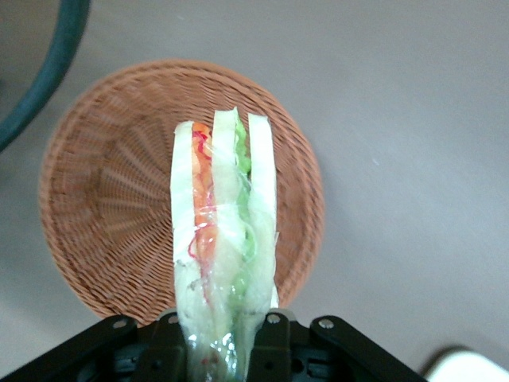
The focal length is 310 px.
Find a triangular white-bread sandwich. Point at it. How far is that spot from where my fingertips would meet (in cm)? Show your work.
Where the fingertips would meet: at (233, 294), depth ~ 16.3 cm
Triangular white-bread sandwich: at (223, 181), depth ~ 13.1 cm
Forward = object depth - fingertip depth = 13.1 - 16.3 = -3.2 cm
Right of the fingertips ~ -0.2 cm
Down from the fingertips ~ -5.8 cm
Straight-line distance = sqrt(forward**2 + right**2 + down**2) = sqrt((-3.2)**2 + (-0.2)**2 + (-5.8)**2) = 6.6 cm
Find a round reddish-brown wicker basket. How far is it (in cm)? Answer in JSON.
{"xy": [106, 214], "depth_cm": 36.0}
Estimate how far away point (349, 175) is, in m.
0.341
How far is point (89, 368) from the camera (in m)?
0.095
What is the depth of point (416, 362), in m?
0.362
